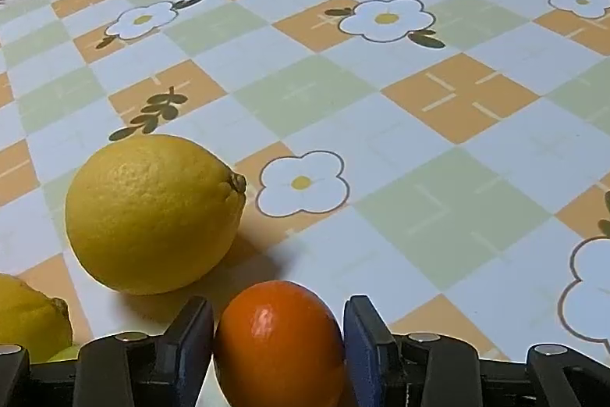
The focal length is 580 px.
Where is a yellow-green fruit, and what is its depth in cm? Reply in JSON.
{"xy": [155, 207], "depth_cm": 18.2}
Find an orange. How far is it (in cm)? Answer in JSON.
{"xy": [276, 340], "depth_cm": 13.2}
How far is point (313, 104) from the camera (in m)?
0.285
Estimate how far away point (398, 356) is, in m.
0.103
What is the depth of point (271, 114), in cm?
28.5
